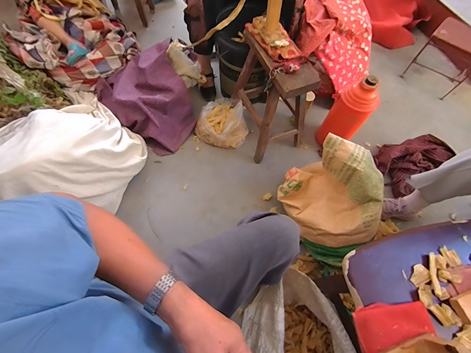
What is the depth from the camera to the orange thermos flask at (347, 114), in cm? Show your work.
Edges: (376, 78), (319, 145)
Real span parallel to the image plane ≈ 39.0 cm
Span in the image = √((376 - 319)² + (145 - 78)²) = 88 px
Focal length ≈ 230 px
Distance from the camera = focal length × real span / span in the image = 230 × 39.0 / 88 = 101.9 cm
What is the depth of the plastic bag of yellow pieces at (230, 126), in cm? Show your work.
Edges: (194, 129), (248, 129)
Real span parallel to the image plane ≈ 26.6 cm
Span in the image = 248 - 194 = 54 px
Distance from the camera = focal length × real span / span in the image = 230 × 26.6 / 54 = 113.3 cm
